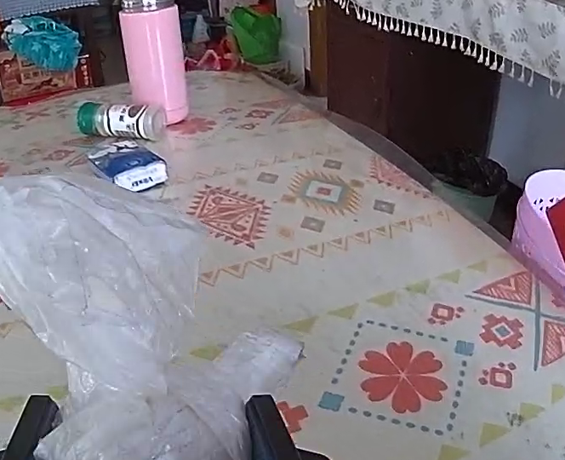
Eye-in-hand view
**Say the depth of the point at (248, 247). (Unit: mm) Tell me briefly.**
Measured from the camera, the point at (248, 247) is 396 mm away.

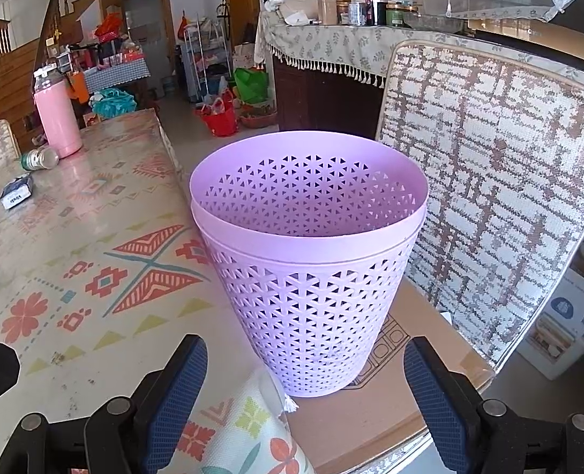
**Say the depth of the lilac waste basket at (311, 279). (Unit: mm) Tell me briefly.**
Measured from the camera, the lilac waste basket at (311, 279) is 220 mm away.

